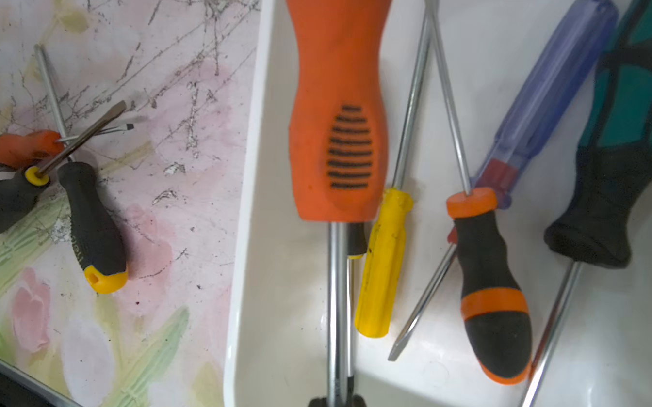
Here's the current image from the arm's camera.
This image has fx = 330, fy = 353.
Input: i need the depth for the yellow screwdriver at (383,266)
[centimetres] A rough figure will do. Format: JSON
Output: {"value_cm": 15}
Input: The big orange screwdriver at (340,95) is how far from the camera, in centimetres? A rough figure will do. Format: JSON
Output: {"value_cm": 7}
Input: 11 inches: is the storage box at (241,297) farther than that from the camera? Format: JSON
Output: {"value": false}
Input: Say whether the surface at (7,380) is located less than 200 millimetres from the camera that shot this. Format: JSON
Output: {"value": false}
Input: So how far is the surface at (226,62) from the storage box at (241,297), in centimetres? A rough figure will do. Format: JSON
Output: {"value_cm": 14}
